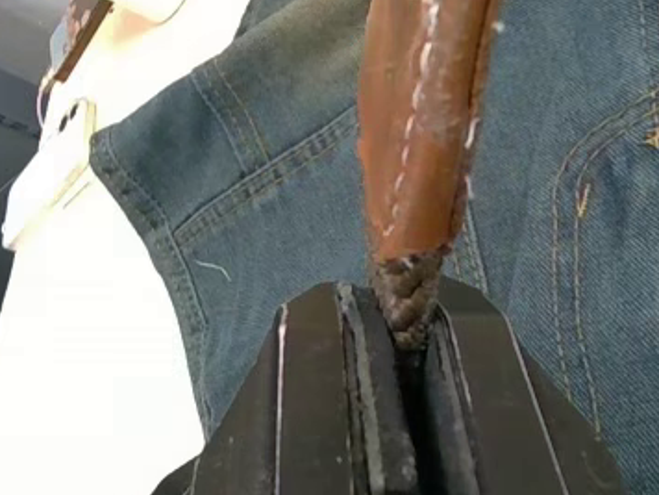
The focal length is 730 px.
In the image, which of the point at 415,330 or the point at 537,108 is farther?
the point at 537,108

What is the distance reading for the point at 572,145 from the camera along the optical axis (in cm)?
22.4

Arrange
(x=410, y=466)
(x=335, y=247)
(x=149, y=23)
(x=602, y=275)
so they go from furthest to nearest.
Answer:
(x=149, y=23), (x=335, y=247), (x=602, y=275), (x=410, y=466)

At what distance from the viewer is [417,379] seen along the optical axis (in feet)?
0.245

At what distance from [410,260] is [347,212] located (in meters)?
0.235

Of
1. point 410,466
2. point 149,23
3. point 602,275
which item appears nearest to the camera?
point 410,466

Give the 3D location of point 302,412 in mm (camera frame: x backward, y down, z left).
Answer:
(-65, 15, 2)

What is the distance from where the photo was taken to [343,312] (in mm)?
77

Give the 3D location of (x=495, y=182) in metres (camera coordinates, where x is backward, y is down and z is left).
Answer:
(-0.248, -0.022, -0.056)

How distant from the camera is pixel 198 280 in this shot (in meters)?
0.356

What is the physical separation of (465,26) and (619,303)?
0.158 meters

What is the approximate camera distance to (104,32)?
662 mm

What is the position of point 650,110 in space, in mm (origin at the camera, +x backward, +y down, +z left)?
(-206, -39, -91)

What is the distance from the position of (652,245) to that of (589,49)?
7.2 centimetres

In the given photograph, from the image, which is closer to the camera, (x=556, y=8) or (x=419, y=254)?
(x=419, y=254)

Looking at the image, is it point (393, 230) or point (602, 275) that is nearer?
point (393, 230)

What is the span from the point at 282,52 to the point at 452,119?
28.7cm

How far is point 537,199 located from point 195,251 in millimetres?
186

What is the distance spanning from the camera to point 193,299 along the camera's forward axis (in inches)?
14.02

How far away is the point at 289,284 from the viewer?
1.027 ft

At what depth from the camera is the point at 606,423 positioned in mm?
186

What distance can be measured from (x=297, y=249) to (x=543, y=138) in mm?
121

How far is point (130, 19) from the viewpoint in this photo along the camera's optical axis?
61.0 cm
